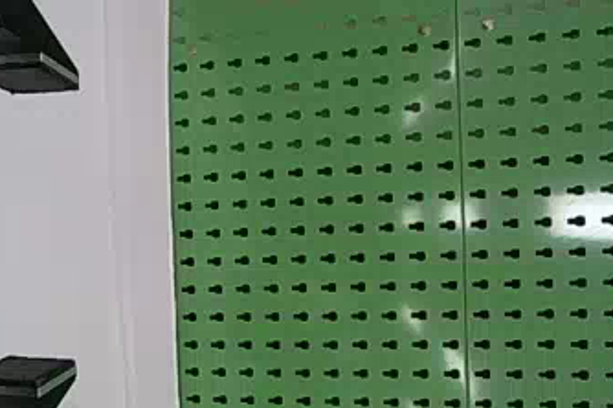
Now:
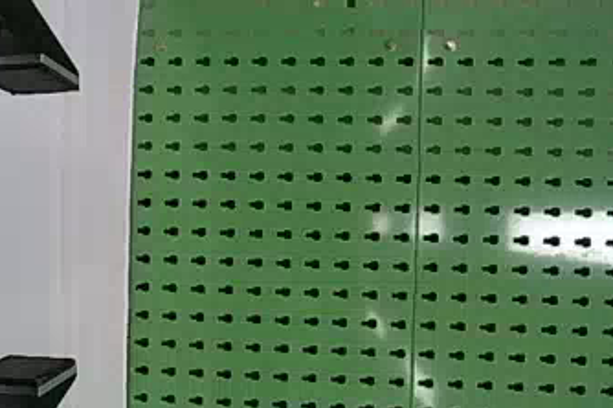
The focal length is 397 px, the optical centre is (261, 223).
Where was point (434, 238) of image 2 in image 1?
[481, 223]
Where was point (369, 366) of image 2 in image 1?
[422, 359]
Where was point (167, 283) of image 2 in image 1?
[213, 285]
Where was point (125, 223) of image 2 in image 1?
[169, 228]
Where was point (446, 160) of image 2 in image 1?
[491, 143]
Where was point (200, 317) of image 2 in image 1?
[247, 316]
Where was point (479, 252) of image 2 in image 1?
[531, 236]
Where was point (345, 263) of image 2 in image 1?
[391, 255]
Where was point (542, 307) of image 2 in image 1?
[603, 290]
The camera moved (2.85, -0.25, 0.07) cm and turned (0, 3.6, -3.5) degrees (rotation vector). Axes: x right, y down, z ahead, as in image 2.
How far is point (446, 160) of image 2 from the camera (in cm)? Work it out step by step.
Match in image 1: (491, 143)
Lens distortion: small
Without the rotation = (491, 143) rotated by (0, -3.6, 3.5) degrees = (463, 159)
Parallax in x = 463 - 446 = 17 px
Pixels from centre = 463 - 261 = 202 px
Depth = (focal length · move right - pixels from centre · move ahead) / parallax = (397 · 2.85 - 202 · 0.07) / 17 = (1131.45 - 14.14) / 17 = 1117.31 / 17 = 65.7 cm
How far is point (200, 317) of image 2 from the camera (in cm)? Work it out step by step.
Match in image 1: (247, 316)
Lens distortion: small
Without the rotation = (247, 316) rotated by (0, -3.6, 3.5) degrees = (216, 315)
Parallax in x = 216 - 200 = 16 px
Pixels from centre = 216 - 261 = -45 px
Depth = (focal length · move right - pixels from centre · move ahead) / parallax = (397 · 2.85 - (-45) · 0.07) / 16 = (1131.45 - (-3.15)) / 16 = 1134.6 / 16 = 70.9 cm
